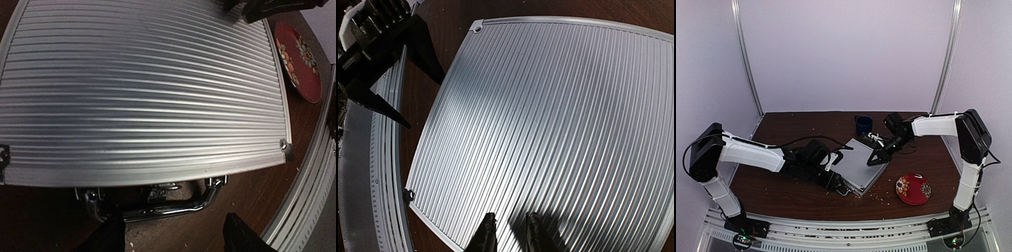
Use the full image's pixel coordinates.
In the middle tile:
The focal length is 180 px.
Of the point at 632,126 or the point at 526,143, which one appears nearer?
the point at 632,126

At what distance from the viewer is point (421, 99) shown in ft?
0.902

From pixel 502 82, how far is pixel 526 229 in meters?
0.099

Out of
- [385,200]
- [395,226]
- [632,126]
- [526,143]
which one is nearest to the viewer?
[632,126]

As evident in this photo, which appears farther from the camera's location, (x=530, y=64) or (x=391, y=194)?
(x=391, y=194)

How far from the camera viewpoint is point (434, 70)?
176 mm

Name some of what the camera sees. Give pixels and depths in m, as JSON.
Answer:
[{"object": "lid", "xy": [558, 115], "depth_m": 0.102}]

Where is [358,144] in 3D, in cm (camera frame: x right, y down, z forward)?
(-38.7, 5.1, 34.2)

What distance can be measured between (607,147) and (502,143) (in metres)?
0.064

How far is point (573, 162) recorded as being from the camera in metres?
0.092

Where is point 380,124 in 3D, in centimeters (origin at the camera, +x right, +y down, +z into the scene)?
(-28.7, -0.2, 32.9)

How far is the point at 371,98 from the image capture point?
0.133m

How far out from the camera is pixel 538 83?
113mm

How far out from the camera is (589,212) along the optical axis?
0.264 ft

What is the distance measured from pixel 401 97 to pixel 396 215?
231mm

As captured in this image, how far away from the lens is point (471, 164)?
121mm

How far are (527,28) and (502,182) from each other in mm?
119

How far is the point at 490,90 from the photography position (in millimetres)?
129
